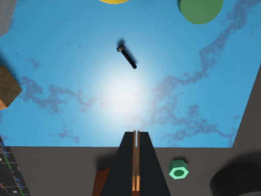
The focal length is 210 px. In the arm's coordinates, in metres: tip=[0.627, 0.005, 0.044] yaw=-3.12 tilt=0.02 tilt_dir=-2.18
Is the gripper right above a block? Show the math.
Block: pixel (3, 88)
Going straight down, the gripper lands at: (136, 67)
Offset right in the picture ≈ -0.144 m
Offset up in the picture ≈ -0.017 m
Picture right, in the arm's axes = (cos(yaw), sin(yaw)) = (cos(-3.12), sin(-3.12)) = (-1.000, -0.022)
Picture up, in the arm's axes = (-sin(yaw), cos(yaw)) = (0.022, -1.000)
Move = offset right · picture right + offset up · picture up = -0.144 · (-1.000, -0.022) + (-0.017) · (0.022, -1.000) = (0.144, 0.020) m
New position = tip + move = (0.627, 0.005) + (0.144, 0.020) = (0.771, 0.025) m
Distance to move = √(0.144² + 0.020²) = 0.145 m
Lined up (within 0.02 m)? 0.145 ≥ 0.02, so no
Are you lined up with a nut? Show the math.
Nut: pixel (177, 166)
Going straight down, the gripper lands at: (136, 67)
Offset right in the picture ≈ 0.064 m
Offset up in the picture ≈ -0.158 m
Picture right, in the arm's axes = (cos(yaw), sin(yaw)) = (cos(-3.12), sin(-3.12)) = (-1.000, -0.022)
Picture up, in the arm's axes = (-sin(yaw), cos(yaw)) = (0.022, -1.000)
Move = offset right · picture right + offset up · picture up = 0.064 · (-1.000, -0.022) + (-0.158) · (0.022, -1.000) = (-0.067, 0.157) m
New position = tip + move = (0.627, 0.005) + (-0.067, 0.157) = (0.560, 0.162) m
Distance to move = √((-0.067)² + 0.157²) = 0.171 m
Lined up (within 0.02 m)? 0.171 ≥ 0.02, so no
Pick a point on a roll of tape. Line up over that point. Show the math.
Roll of tape: pixel (243, 181)
Going straight down, the gripper lands at: (136, 67)
Offset right in the picture ≈ 0.156 m
Offset up in the picture ≈ -0.166 m
Picture right, in the arm's axes = (cos(yaw), sin(yaw)) = (cos(-3.12), sin(-3.12)) = (-1.000, -0.022)
Picture up, in the arm's axes = (-sin(yaw), cos(yaw)) = (0.022, -1.000)
Move = offset right · picture right + offset up · picture up = 0.156 · (-1.000, -0.022) + (-0.166) · (0.022, -1.000) = (-0.160, 0.163) m
New position = tip + move = (0.627, 0.005) + (-0.160, 0.163) = (0.467, 0.168) m
Distance to move = √((-0.160)² + 0.163²) = 0.228 m
Lined up before moving (within 0.02 m)? 0.228 ≥ 0.02, so no
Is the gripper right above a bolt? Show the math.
Bolt: pixel (126, 55)
Going straight down, the gripper lands at: (136, 67)
Offset right in the picture ≈ -0.012 m
Offset up in the picture ≈ 0.016 m
Picture right, in the arm's axes = (cos(yaw), sin(yaw)) = (cos(-3.12), sin(-3.12)) = (-1.000, -0.022)
Picture up, in the arm's axes = (-sin(yaw), cos(yaw)) = (0.022, -1.000)
Move = offset right · picture right + offset up · picture up = -0.012 · (-1.000, -0.022) + 0.016 · (0.022, -1.000) = (0.012, -0.016) m
New position = tip + move = (0.627, 0.005) + (0.012, -0.016) = (0.639, -0.011) m
Distance to move = √(0.012² + (-0.016)²) = 0.02000 m
Lined up (within 0.02 m)? 0.02000 ≥ 0.02, so no
